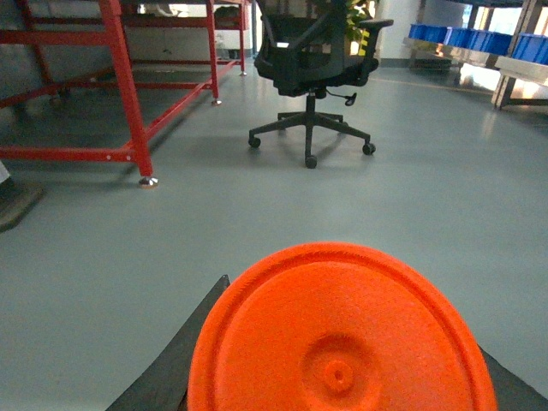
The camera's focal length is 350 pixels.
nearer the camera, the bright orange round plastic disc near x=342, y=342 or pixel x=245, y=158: The bright orange round plastic disc near x=342, y=342
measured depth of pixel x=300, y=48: 144 cm
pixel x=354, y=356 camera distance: 6 cm
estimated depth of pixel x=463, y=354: 6 cm
